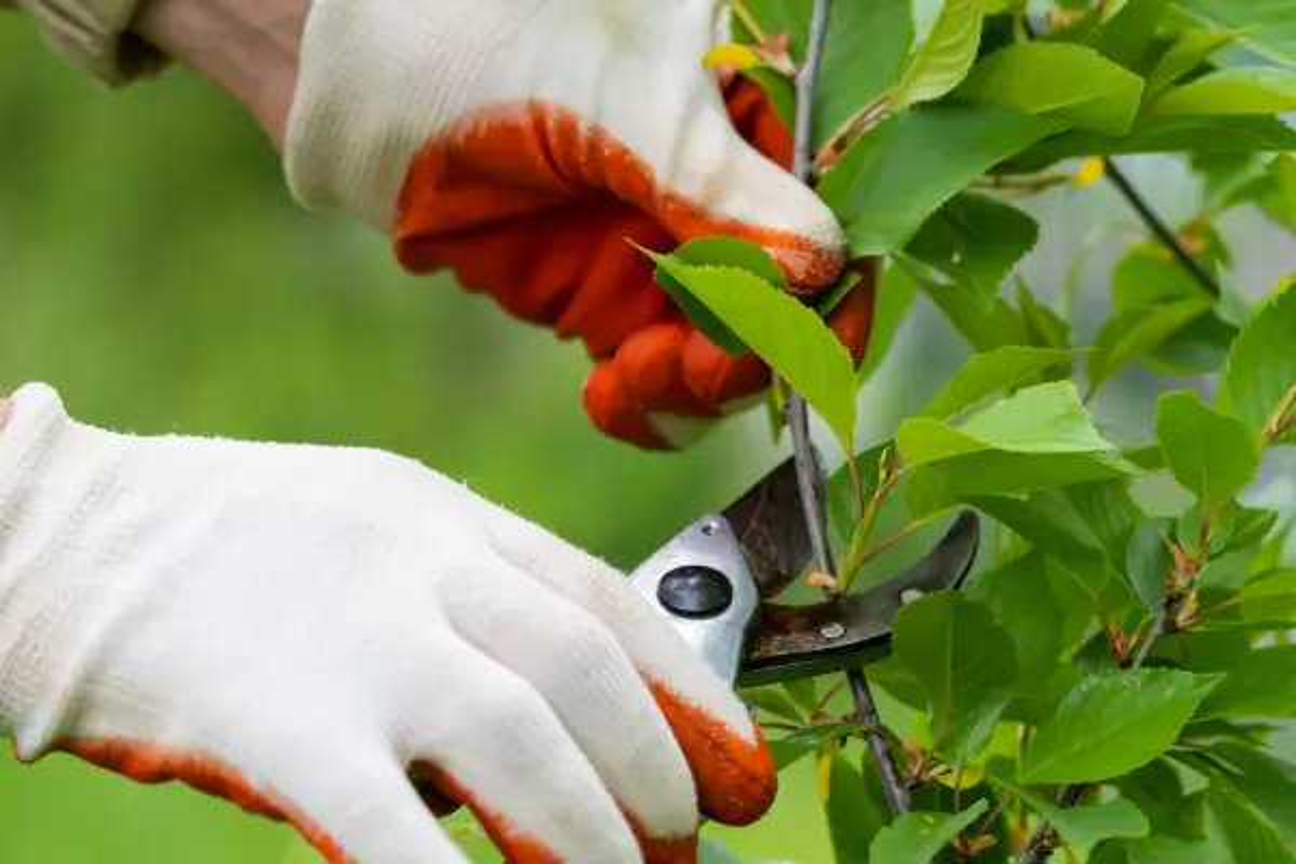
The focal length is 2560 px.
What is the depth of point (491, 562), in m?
0.608
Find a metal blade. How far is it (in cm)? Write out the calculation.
Location: (854, 616)
Edge pixels: (739, 681), (977, 545)
Apparent size = √((977 - 739)² + (681 - 545)²) = 274 px
Physical size ≈ 6.9 cm
Distance from the camera = focal length × physical size / apparent size = 2560 × 6.9 / 274 = 64.5 cm
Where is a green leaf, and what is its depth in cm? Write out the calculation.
Location: (925, 167)
Edge pixels: (837, 214), (1048, 117)
Apparent size = √((1048 - 837)² + (214 - 117)²) = 232 px
Physical size ≈ 5.9 cm
Distance from the camera = focal length × physical size / apparent size = 2560 × 5.9 / 232 = 65.1 cm
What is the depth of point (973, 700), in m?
0.623
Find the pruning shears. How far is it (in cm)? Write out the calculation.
Location: (759, 569)
Edge pixels: (629, 577), (957, 586)
Apparent size = √((957 - 629)² + (586 - 577)²) = 328 px
Physical size ≈ 8.5 cm
Distance from the camera = focal length × physical size / apparent size = 2560 × 8.5 / 328 = 66.3 cm
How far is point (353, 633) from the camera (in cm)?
59.7
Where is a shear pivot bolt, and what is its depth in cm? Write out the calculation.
Location: (696, 592)
Edge pixels: (657, 590), (733, 595)
Apparent size = √((733 - 657)² + (595 - 590)²) = 76 px
Physical size ≈ 1.9 cm
Distance from the camera = focal length × physical size / apparent size = 2560 × 1.9 / 76 = 64.0 cm
